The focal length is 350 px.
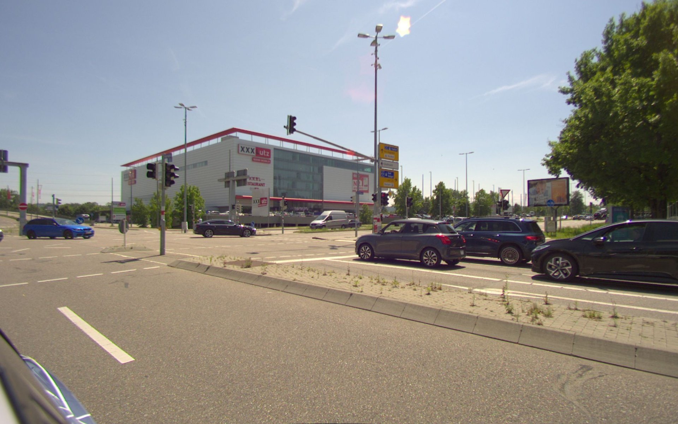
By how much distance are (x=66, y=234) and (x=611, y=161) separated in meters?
37.4

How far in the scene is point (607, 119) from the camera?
65.9 feet

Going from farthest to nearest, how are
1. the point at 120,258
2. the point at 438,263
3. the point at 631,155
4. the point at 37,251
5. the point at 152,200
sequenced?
the point at 152,200, the point at 631,155, the point at 37,251, the point at 120,258, the point at 438,263

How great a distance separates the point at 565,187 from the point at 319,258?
32.8 meters

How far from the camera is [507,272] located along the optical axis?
10.1 metres

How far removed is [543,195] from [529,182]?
6.44 feet

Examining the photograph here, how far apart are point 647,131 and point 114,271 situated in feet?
87.8

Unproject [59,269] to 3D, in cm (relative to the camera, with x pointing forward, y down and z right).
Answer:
(952, 154, -741)

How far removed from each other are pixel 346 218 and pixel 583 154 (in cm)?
2512

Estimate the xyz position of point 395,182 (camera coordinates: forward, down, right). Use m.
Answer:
(23.51, -1.80, 4.11)

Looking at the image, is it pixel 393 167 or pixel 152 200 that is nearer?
pixel 393 167

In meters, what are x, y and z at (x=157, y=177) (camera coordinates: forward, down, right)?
(12.25, -1.14, -6.12)

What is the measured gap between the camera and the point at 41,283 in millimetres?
7442

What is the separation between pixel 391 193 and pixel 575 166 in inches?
502

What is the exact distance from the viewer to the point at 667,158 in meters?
19.5

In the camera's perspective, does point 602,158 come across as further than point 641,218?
Yes

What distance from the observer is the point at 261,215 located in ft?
181

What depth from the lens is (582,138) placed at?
21.6 meters

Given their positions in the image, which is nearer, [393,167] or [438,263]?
[438,263]

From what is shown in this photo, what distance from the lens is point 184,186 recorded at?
2435 inches

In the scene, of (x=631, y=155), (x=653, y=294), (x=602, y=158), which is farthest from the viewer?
(x=602, y=158)

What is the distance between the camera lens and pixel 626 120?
65.9 feet

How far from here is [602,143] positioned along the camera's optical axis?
20953 mm
